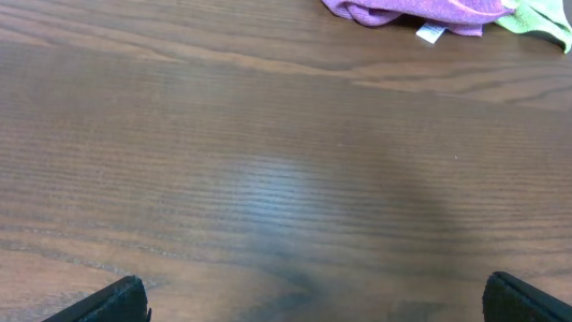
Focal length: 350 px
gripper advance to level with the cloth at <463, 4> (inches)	11.6
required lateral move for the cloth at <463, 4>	right
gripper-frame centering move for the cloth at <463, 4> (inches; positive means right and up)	(5.7, 3.2)
